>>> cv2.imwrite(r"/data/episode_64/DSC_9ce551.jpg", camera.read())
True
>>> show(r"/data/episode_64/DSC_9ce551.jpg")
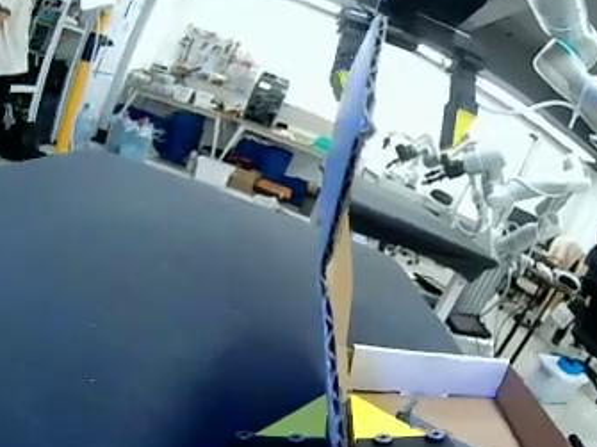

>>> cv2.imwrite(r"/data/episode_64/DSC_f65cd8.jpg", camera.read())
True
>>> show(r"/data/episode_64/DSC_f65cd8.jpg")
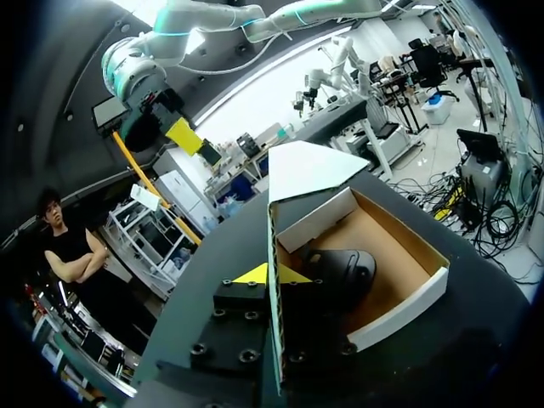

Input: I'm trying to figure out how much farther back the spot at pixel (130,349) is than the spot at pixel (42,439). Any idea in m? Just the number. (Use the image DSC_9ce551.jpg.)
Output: 0.09
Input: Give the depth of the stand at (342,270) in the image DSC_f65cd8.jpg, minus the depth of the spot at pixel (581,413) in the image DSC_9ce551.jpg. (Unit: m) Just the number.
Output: -1.71
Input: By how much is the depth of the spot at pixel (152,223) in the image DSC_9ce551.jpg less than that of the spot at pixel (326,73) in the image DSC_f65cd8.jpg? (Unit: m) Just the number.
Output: 0.67
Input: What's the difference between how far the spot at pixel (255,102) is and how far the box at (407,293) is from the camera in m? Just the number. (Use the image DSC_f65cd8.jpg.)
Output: 4.21
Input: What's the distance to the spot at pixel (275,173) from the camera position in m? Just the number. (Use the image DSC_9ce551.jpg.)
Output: 4.52
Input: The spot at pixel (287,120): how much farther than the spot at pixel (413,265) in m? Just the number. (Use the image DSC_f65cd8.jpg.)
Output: 4.33
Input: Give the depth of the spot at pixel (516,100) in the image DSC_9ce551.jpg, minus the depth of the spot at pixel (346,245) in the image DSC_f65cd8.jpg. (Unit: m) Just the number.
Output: 4.32
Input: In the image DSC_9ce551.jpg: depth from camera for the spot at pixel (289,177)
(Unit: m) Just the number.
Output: 4.57
